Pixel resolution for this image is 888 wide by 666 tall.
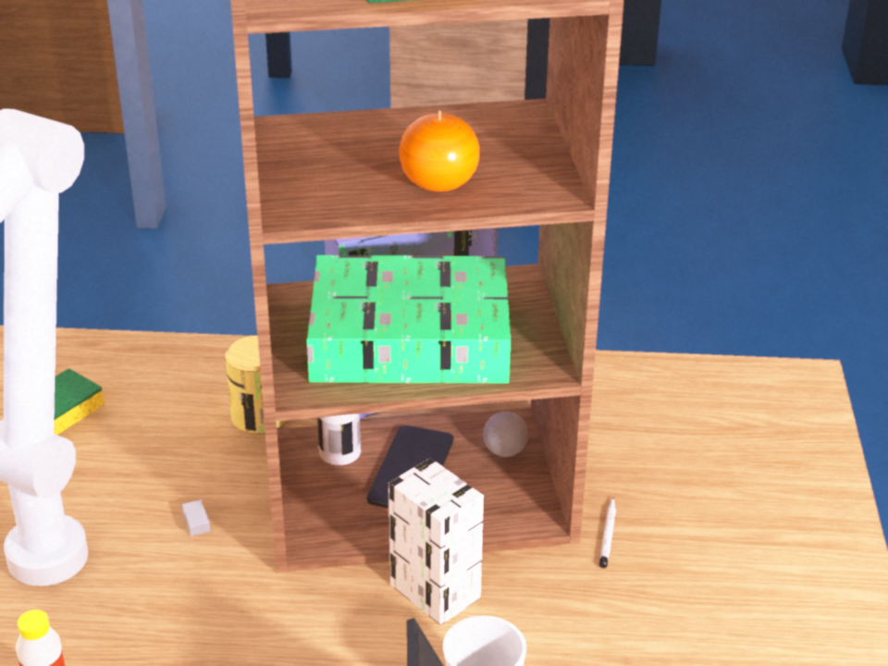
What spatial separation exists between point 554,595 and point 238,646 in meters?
0.36

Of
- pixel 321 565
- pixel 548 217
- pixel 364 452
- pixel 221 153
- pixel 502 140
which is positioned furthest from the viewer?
pixel 221 153

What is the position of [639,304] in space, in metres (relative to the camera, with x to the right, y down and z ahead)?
(0.449, -0.065, 3.502)

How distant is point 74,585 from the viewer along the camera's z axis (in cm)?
176.1

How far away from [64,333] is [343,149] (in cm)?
69.9

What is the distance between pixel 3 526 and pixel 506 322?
0.67 m

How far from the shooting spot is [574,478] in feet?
5.78

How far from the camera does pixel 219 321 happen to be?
3437 millimetres

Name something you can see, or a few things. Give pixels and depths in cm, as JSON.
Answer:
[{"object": "box", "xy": [409, 319], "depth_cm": 168.2}, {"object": "bottle", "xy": [38, 641], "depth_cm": 156.1}]

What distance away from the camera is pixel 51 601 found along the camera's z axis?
1.74 meters

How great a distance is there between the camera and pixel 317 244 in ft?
12.14

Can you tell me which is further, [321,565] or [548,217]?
[321,565]

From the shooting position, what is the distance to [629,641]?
1.70 metres

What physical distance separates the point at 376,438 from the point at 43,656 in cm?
54.6

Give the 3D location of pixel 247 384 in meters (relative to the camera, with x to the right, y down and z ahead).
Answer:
(-0.249, 0.065, 1.934)

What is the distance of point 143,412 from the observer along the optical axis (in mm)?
2021

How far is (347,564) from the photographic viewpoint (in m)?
1.79

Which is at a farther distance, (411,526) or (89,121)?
(89,121)
